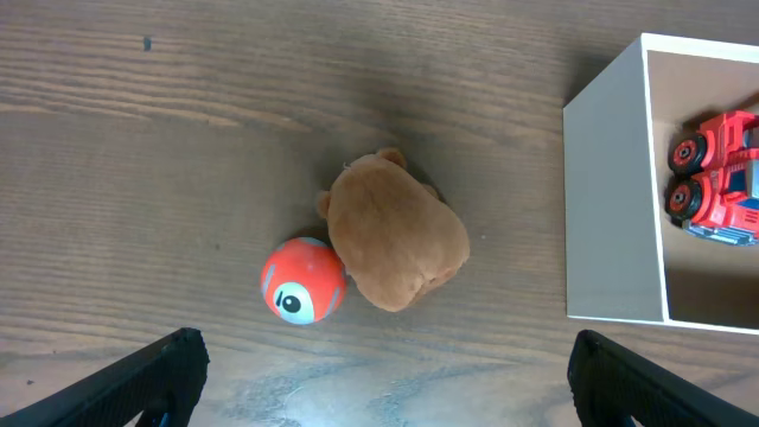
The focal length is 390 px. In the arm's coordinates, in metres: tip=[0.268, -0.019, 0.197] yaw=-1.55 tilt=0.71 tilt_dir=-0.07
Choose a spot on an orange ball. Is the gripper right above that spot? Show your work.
Orange ball: at (304, 286)
Going straight down, the gripper lands at: (359, 325)
Offset right in the picture ≈ -0.037 m
Offset up in the picture ≈ 0.025 m
Picture right, in the arm's axes = (cos(yaw), sin(yaw)) = (cos(-1.55), sin(-1.55)) = (0.021, -1.000)
Picture up, in the arm's axes = (-sin(yaw), cos(yaw)) = (1.000, 0.021)
Move = offset right × picture right + offset up × picture up = -0.037 × (0.021, -1.000) + 0.025 × (1.000, 0.021) = (0.024, 0.038) m
Target = tip + move = (0.268, -0.019) + (0.024, 0.038) = (0.292, 0.019) m
Distance to move = √(0.024² + 0.038²) = 0.045 m
Lined up (within 0.02 m)? 0.045 ≥ 0.02, so no
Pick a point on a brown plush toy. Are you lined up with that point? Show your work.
Brown plush toy: at (399, 237)
Going straight down, the gripper lands at: (359, 325)
Offset right in the picture ≈ 0.020 m
Offset up in the picture ≈ 0.052 m
Picture right, in the arm's axes = (cos(yaw), sin(yaw)) = (cos(-1.55), sin(-1.55)) = (0.021, -1.000)
Picture up, in the arm's axes = (-sin(yaw), cos(yaw)) = (1.000, 0.021)
Move = offset right × picture right + offset up × picture up = 0.020 × (0.021, -1.000) + 0.052 × (1.000, 0.021) = (0.052, -0.019) m
Target = tip + move = (0.268, -0.019) + (0.052, -0.019) = (0.320, -0.038) m
Distance to move = √(0.052² + (-0.019)²) = 0.055 m
Lined up (within 0.02 m)? 0.055 ≥ 0.02, so no
